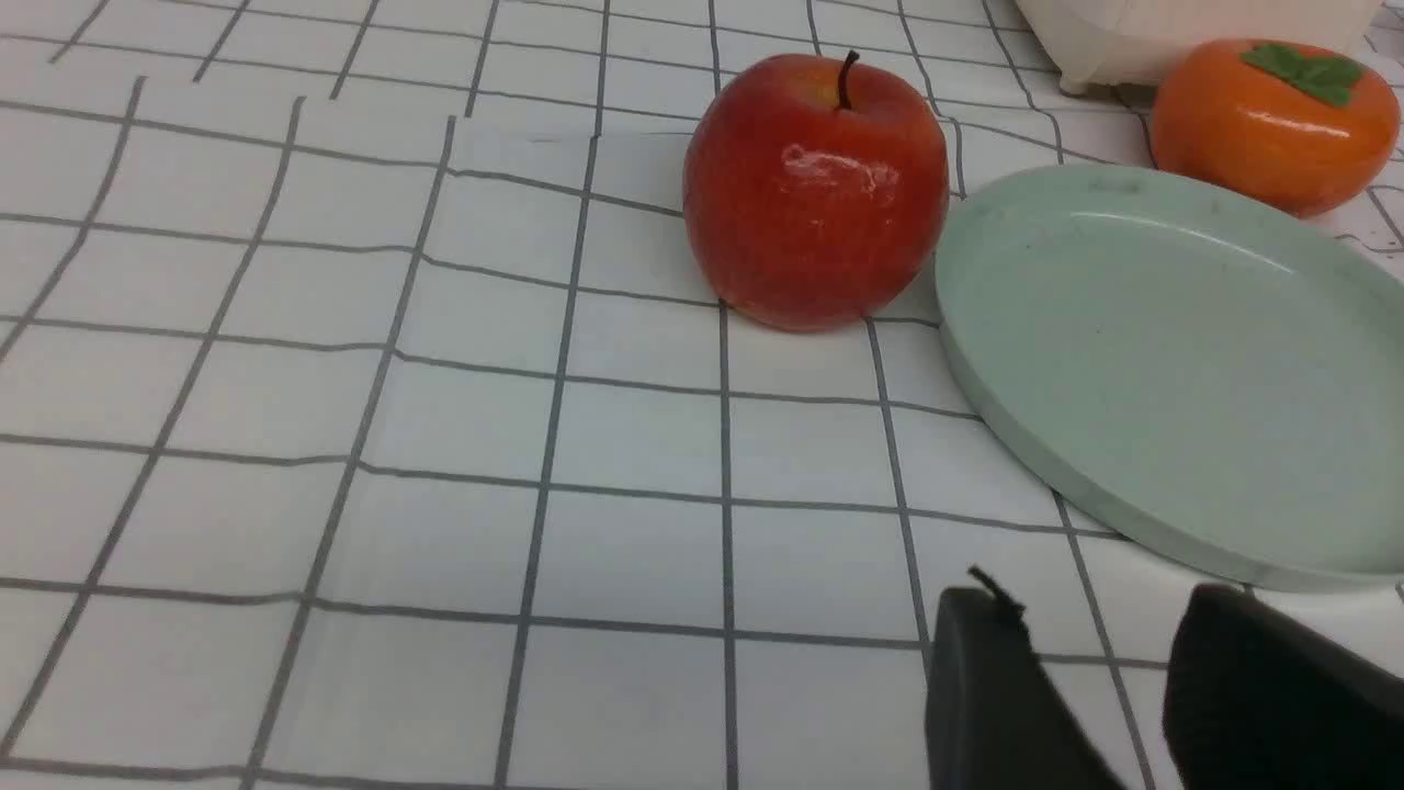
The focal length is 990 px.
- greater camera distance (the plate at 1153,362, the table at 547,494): the plate
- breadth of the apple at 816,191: 0.075 meters
